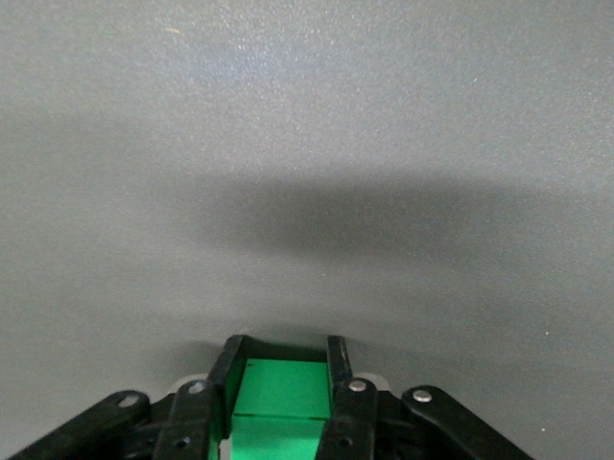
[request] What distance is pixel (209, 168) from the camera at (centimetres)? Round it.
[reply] 13 cm.
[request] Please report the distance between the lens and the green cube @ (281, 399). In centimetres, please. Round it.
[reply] 13 cm.
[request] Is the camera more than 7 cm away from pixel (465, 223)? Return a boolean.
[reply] True
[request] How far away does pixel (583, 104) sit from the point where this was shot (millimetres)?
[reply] 121 mm.
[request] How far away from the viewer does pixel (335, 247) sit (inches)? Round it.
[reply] 5 in.
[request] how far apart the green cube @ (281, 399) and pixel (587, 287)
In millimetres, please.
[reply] 120 mm.
